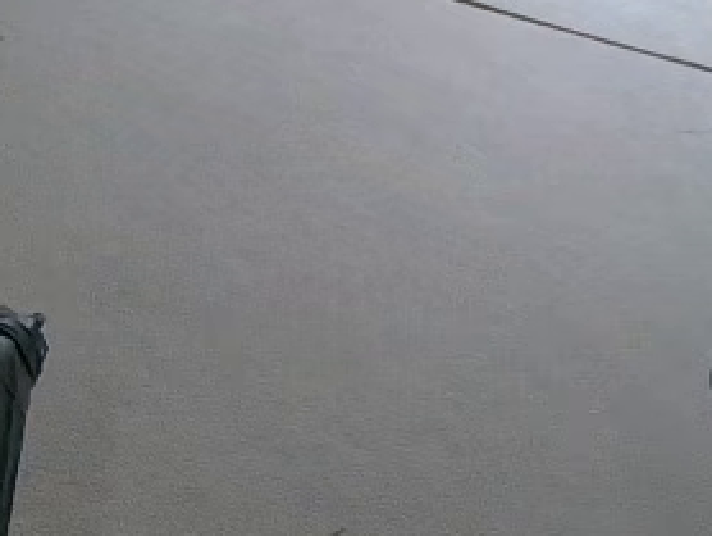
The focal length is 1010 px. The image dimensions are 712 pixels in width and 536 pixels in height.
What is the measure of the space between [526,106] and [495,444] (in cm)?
12.4

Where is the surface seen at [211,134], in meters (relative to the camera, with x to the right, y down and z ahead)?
(-0.032, -0.029, 0.220)

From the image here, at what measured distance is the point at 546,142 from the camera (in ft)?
0.89

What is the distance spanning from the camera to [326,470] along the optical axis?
168 millimetres

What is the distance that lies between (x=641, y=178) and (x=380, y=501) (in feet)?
0.47

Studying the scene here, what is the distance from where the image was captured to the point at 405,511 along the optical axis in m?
0.17

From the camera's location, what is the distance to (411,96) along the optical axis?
0.861ft

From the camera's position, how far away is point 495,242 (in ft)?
0.76

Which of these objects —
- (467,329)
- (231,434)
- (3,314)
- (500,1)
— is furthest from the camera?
(500,1)

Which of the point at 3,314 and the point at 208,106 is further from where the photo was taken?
the point at 208,106

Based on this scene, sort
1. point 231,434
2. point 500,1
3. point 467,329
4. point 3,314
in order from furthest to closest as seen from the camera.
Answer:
point 500,1
point 467,329
point 231,434
point 3,314

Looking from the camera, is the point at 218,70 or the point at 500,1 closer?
the point at 218,70

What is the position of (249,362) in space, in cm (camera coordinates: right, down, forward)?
(-1.9, 1.7, 17.8)

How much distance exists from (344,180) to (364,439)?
70 mm

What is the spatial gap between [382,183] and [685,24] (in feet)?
0.60

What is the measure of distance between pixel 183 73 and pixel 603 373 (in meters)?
0.11

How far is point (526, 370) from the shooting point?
0.668 feet

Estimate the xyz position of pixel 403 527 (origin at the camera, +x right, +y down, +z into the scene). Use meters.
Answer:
(0.007, 0.042, 0.166)

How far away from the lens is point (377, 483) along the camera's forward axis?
170 millimetres

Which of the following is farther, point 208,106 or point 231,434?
point 208,106

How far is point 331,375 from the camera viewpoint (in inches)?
7.22

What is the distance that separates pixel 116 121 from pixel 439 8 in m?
0.13

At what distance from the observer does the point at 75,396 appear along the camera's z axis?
0.526 ft
